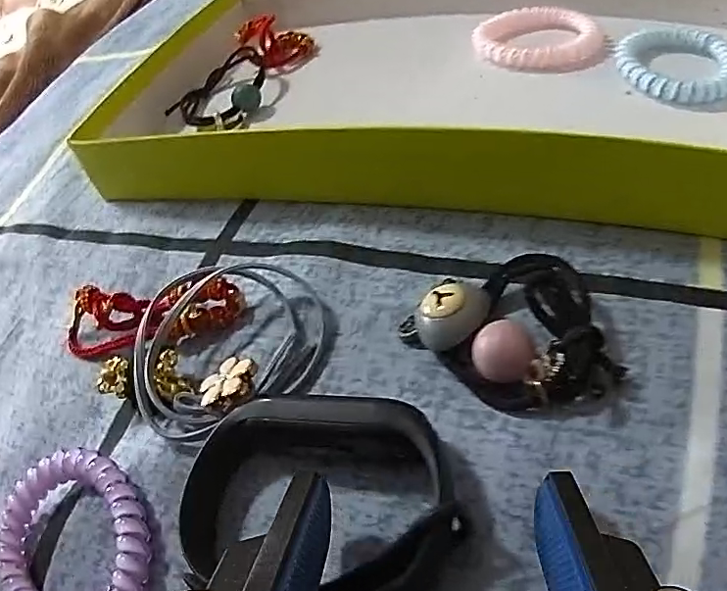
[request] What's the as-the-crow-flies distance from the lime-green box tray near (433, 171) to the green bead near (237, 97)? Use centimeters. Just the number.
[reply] 11.7
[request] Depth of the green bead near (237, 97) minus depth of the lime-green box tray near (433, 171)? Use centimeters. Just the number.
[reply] 7.5
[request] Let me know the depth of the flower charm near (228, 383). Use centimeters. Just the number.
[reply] 14.6
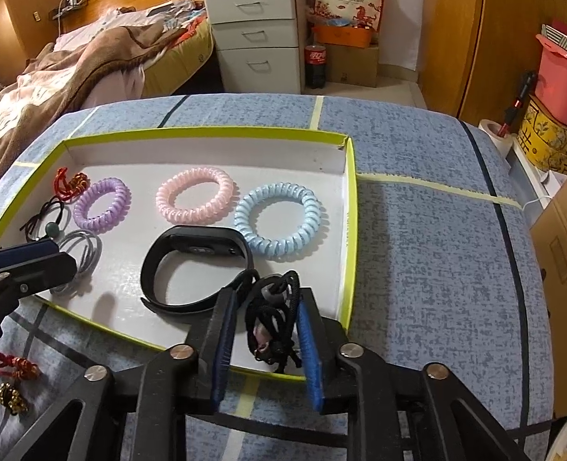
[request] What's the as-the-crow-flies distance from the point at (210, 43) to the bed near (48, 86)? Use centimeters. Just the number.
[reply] 72.5
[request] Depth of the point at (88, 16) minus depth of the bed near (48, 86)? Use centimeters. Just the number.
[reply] 52.0
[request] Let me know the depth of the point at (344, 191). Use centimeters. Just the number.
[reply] 18.6
